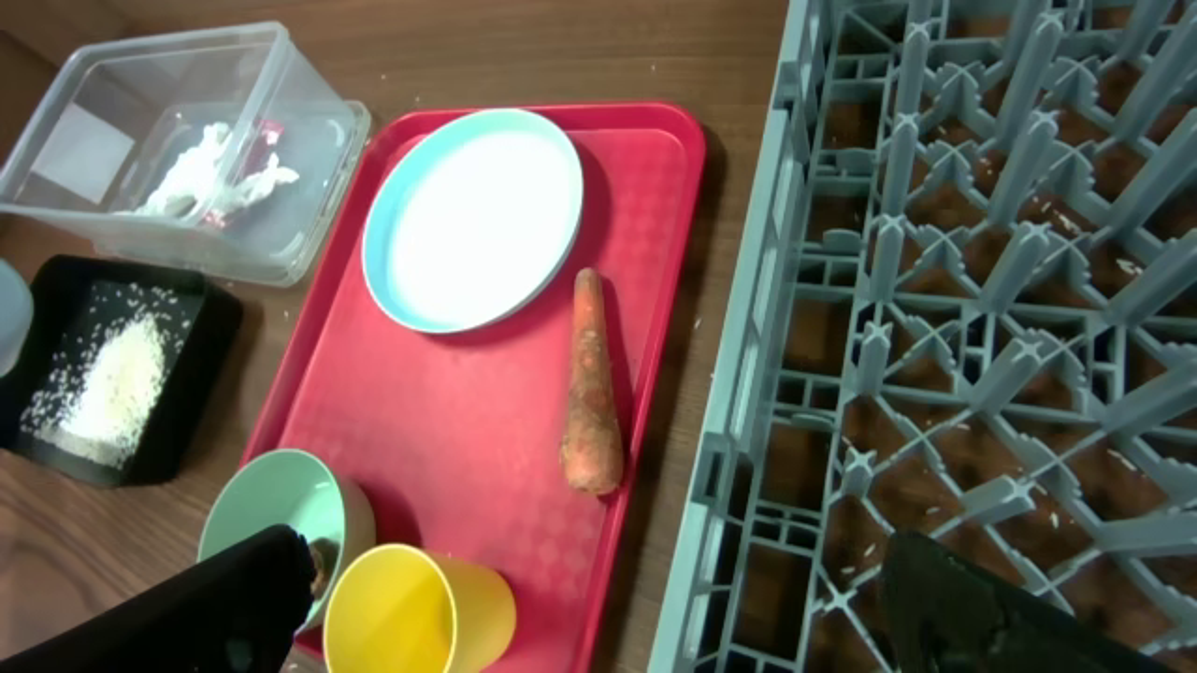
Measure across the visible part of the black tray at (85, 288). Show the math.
Actual size ≈ 19.5 cm
Opposite edges: (77, 478), (148, 265)
Apparent size = √((148 - 77)² + (478 - 265)²) = 225 px
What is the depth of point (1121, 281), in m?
0.299
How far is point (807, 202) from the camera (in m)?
0.357
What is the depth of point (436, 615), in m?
0.347
